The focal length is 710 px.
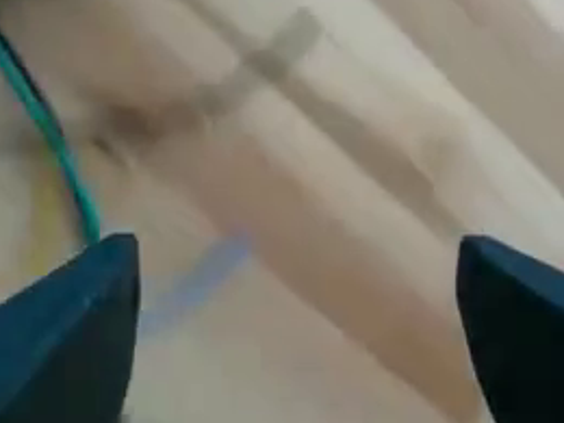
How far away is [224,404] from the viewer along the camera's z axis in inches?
8.12

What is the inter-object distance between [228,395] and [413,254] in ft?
0.238

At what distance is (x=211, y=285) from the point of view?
203 millimetres

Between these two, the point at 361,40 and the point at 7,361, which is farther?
the point at 361,40

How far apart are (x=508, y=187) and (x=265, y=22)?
0.101 m

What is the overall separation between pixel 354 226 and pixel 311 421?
60 mm

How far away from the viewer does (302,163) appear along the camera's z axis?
21.2 cm

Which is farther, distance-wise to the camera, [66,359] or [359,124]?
[359,124]

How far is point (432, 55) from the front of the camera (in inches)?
8.98

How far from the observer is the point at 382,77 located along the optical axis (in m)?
0.221

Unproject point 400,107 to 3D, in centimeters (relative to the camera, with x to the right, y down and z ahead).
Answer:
(3.7, -3.4, 22.4)

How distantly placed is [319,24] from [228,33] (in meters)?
0.030

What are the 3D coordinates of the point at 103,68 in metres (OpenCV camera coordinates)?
(-0.049, -0.039, 0.186)

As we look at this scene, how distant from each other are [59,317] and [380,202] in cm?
16.0

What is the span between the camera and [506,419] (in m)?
0.094

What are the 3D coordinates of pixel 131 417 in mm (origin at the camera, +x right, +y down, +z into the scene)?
(-42, 56, 196)

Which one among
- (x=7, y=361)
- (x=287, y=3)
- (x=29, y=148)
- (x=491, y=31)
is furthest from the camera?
(x=491, y=31)

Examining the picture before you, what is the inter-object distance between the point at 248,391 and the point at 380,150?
83 mm

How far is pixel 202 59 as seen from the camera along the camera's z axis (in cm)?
19.8

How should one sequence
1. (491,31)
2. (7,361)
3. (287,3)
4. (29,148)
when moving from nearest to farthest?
(7,361), (29,148), (287,3), (491,31)

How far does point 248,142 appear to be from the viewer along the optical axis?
20.4 centimetres

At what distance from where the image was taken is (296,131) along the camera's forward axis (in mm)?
210

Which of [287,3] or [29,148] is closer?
[29,148]
